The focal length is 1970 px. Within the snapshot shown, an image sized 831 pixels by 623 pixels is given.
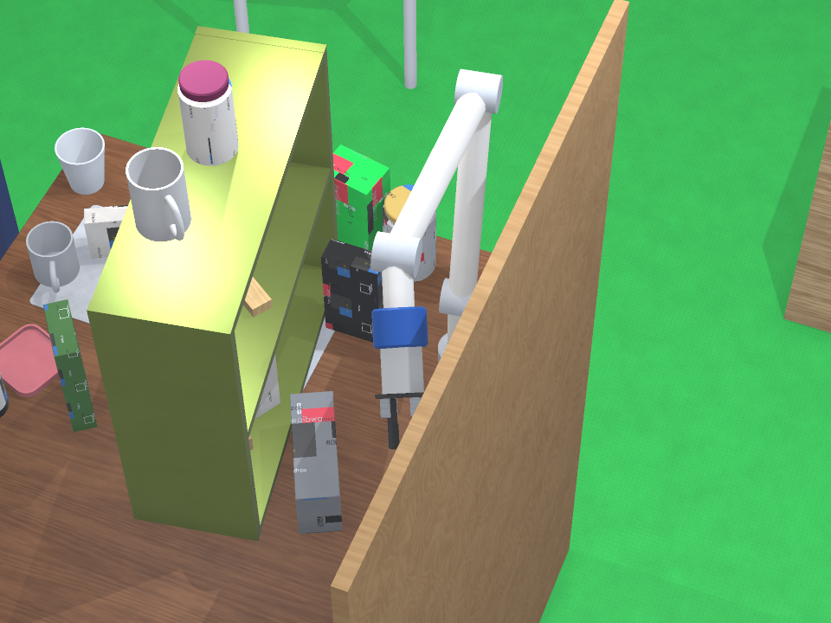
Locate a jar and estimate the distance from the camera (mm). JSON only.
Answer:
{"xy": [208, 112], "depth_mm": 2500}

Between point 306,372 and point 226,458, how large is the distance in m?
0.358

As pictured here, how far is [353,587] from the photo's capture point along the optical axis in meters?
2.106

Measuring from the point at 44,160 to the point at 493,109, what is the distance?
6.417 feet

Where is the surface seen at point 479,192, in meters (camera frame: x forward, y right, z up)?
(2.750, 0.089, 0.166)

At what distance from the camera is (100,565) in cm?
279.3

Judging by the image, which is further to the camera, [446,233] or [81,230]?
[446,233]

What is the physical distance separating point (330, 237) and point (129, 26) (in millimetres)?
1773

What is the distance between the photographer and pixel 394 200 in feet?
9.857

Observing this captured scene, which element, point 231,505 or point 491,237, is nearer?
point 231,505

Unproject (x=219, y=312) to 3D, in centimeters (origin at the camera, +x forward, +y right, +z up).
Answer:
(244.0, -24.3, -0.2)

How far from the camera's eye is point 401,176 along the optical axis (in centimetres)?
433.7

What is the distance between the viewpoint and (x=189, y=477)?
271.2cm

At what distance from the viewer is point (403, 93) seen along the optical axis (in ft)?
14.736

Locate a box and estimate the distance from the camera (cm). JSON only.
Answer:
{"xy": [102, 228], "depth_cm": 307.5}

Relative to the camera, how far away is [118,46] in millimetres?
4588

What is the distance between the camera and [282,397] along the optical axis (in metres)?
2.946

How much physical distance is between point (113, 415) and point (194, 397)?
142 mm

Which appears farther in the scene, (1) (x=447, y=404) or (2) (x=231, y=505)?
(2) (x=231, y=505)
